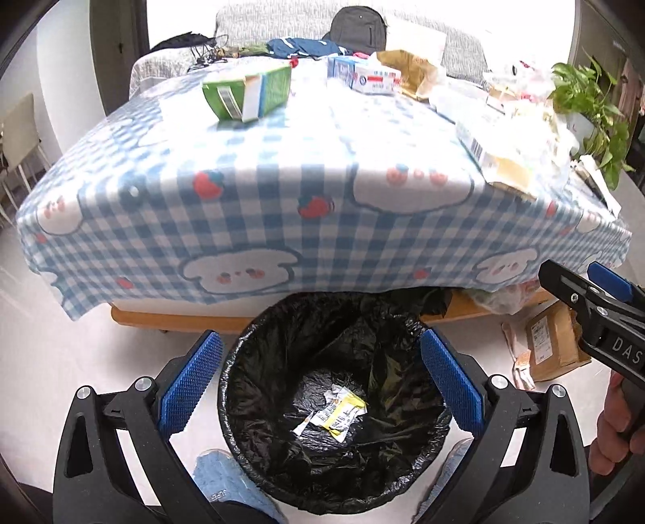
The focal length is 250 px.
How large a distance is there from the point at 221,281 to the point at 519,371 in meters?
0.777

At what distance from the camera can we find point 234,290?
0.264 m

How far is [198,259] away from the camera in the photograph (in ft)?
0.703

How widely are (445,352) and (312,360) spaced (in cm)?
40.4

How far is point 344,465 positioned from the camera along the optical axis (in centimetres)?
26.8

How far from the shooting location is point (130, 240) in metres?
0.182

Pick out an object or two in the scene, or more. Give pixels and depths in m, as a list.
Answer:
- blue-and-white box [365,76]: 0.262 m
- bin [238,398]: 0.262 m
- green carton [250,92]: 0.163 m
- crumpled yellow-and-white wrapper [336,410]: 0.430 m

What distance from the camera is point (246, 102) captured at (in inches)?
6.62

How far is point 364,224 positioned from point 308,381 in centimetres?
39.1

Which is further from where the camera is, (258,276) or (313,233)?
(258,276)

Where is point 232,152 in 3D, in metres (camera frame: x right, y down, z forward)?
(-0.064, -0.081, 0.159)

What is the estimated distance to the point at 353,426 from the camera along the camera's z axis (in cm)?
41.5

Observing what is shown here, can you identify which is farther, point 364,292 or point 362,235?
point 364,292

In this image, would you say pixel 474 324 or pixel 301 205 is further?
pixel 474 324

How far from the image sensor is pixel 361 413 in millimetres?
427

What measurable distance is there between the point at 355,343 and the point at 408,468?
0.222m

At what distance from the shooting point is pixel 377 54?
1.118 feet

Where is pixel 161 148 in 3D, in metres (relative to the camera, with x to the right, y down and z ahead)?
(-0.141, -0.104, 0.170)
